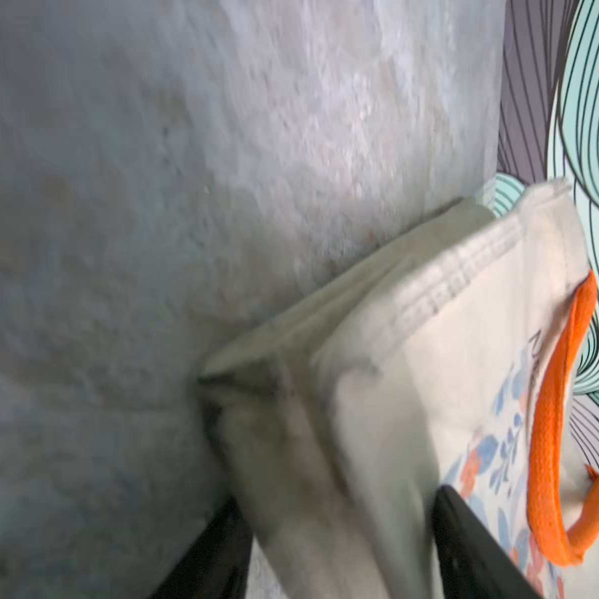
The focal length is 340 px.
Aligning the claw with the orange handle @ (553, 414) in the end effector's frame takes 10.3 centimeters right and 3.1 centimeters down.
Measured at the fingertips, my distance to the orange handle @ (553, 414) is 12.3 centimeters.
